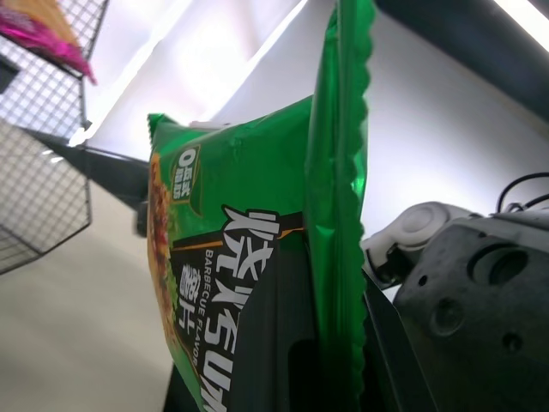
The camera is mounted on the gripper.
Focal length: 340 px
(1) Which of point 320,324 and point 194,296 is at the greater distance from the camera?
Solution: My answer is point 194,296.
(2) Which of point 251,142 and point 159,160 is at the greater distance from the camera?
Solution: My answer is point 159,160.
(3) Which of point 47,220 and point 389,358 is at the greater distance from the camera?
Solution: My answer is point 47,220.
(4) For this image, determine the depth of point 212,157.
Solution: Maybe 5.2in.
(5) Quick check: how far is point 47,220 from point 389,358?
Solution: Best guess: 22.2in.
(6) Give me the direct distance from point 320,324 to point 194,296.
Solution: Roughly 3.0in.
